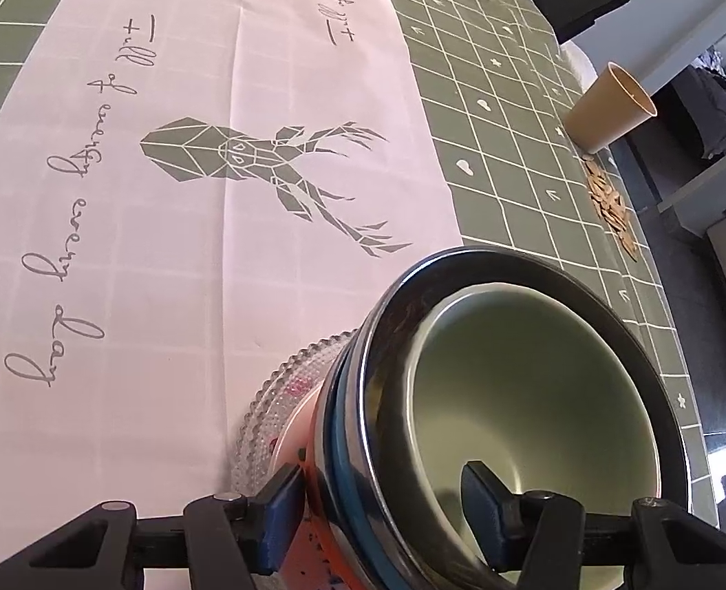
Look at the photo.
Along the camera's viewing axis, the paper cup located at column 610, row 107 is 45.4cm out.
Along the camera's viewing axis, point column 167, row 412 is 20.2cm out.
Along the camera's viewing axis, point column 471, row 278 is 15.4cm out.
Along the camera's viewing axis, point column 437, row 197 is 34.3cm out.
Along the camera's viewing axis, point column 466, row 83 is 45.0cm out.
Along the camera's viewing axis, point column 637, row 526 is 7.9cm out.
